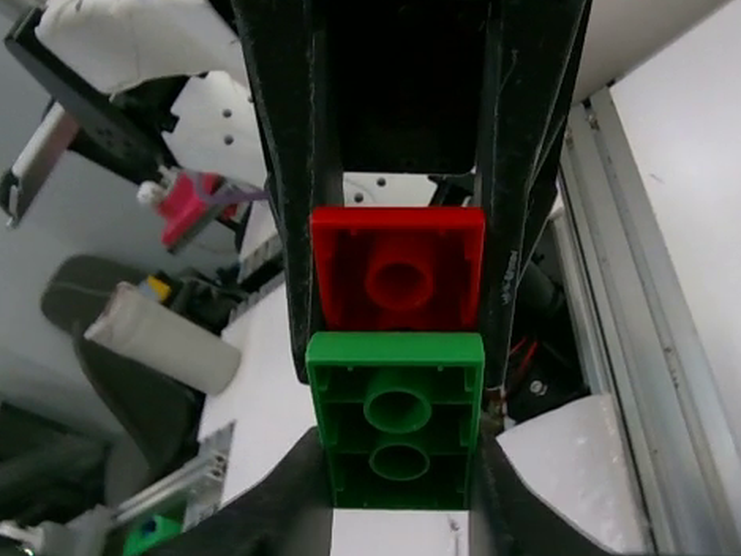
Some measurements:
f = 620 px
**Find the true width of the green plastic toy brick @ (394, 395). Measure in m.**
0.033 meters

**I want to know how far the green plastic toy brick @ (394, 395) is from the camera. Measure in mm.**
Close to 132 millimeters.

